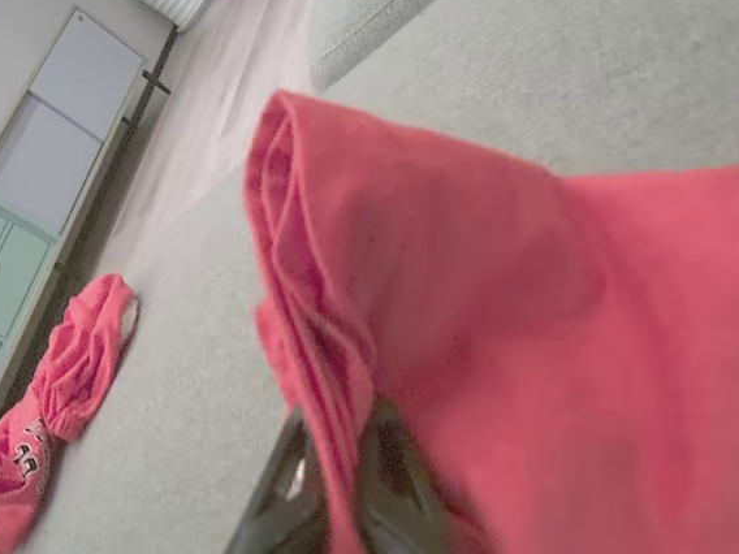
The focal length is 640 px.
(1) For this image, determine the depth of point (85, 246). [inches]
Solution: 108.1 in
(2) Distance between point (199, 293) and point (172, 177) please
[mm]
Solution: 1944 mm
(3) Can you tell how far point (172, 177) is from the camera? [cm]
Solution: 221.1 cm
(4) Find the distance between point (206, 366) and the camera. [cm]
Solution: 31.7 cm
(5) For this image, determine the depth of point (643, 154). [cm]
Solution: 17.7 cm
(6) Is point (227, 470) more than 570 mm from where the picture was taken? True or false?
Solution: False
